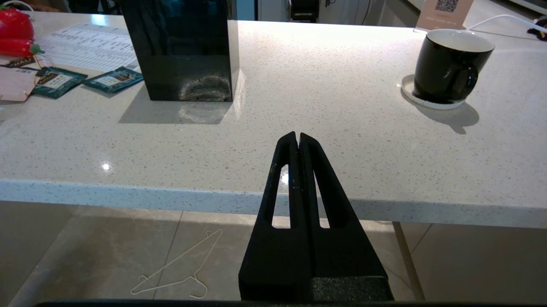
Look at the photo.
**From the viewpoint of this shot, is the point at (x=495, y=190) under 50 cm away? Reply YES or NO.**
YES

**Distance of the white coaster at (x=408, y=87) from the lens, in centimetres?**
50.2 cm

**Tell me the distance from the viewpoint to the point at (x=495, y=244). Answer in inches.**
28.3 in

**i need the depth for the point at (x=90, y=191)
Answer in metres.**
0.325 m

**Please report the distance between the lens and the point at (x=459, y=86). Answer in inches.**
16.4 in

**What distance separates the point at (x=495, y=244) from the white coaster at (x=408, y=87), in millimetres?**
533 mm

